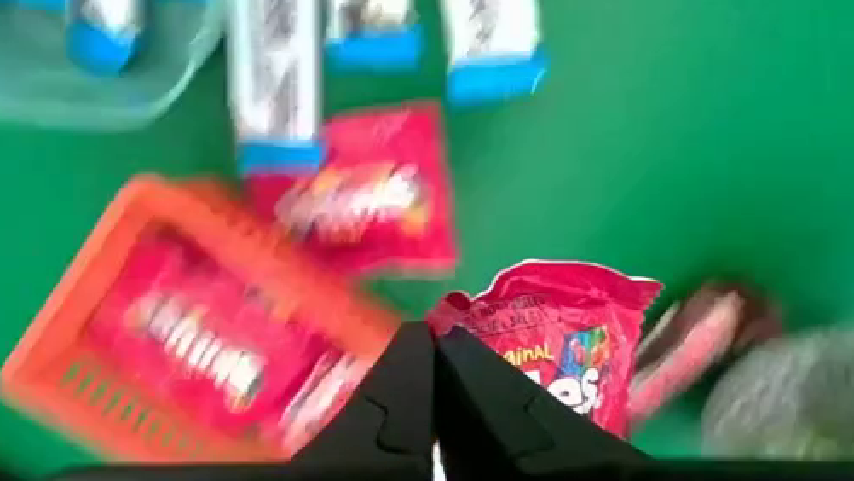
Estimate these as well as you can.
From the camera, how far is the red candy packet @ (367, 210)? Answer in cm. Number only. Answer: 22.3
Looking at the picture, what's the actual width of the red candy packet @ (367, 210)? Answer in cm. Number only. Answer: 7.9
